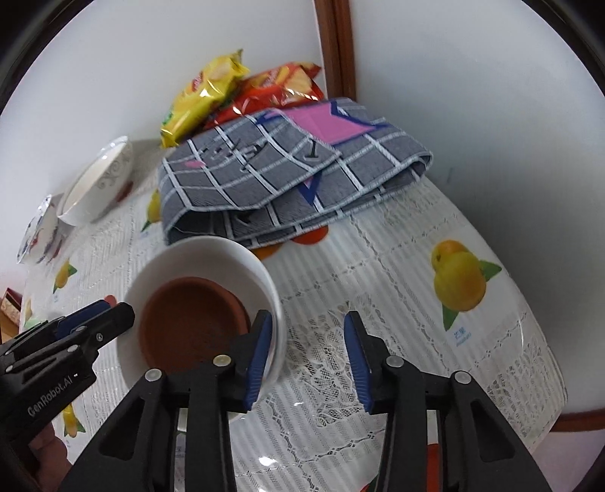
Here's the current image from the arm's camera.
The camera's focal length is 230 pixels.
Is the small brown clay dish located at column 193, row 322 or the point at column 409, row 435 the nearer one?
The point at column 409, row 435, I think.
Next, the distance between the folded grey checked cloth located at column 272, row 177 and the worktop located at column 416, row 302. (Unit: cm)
Just about 16.4 centimeters.
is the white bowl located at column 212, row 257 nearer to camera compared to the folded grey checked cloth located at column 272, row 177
yes
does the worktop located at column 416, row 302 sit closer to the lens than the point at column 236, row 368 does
no
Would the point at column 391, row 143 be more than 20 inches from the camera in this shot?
no
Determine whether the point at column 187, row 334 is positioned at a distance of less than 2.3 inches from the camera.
no
